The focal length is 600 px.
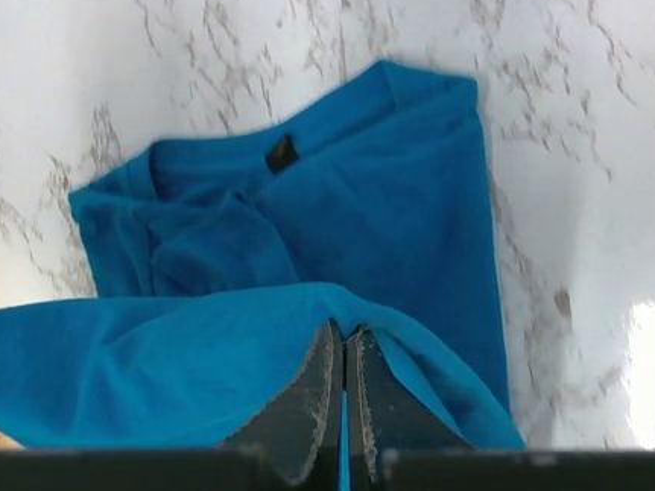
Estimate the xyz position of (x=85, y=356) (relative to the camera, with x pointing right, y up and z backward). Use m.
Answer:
(-0.087, -0.040, -0.218)

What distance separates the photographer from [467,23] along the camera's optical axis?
10.93 inches

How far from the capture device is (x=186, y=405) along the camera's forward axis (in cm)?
19.7

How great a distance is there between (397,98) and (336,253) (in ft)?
0.27

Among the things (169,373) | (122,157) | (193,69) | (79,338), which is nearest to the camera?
(169,373)

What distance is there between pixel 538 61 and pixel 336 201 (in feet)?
0.37

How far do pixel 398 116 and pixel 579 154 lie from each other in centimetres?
8.5

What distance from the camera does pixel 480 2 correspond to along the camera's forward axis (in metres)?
0.28

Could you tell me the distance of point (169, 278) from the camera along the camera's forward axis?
32.9 cm

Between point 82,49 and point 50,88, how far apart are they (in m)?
0.03

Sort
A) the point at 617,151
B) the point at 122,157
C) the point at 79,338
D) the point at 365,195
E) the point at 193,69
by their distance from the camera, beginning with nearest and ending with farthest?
1. the point at 79,338
2. the point at 617,151
3. the point at 365,195
4. the point at 193,69
5. the point at 122,157

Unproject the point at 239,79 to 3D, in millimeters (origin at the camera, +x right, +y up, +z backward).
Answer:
(-47, 89, -325)

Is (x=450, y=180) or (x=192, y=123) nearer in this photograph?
(x=450, y=180)

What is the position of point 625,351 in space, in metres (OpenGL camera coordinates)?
(0.136, -0.049, -0.263)

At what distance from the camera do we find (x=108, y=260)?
0.35 meters

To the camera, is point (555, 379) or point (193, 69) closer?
point (555, 379)

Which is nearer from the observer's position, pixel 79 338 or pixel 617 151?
pixel 79 338

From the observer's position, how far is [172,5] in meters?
0.34

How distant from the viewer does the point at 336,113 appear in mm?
301

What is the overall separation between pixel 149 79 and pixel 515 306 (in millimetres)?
238

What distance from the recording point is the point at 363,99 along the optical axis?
295mm

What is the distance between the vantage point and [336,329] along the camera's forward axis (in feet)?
0.49

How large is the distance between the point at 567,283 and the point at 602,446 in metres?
0.08
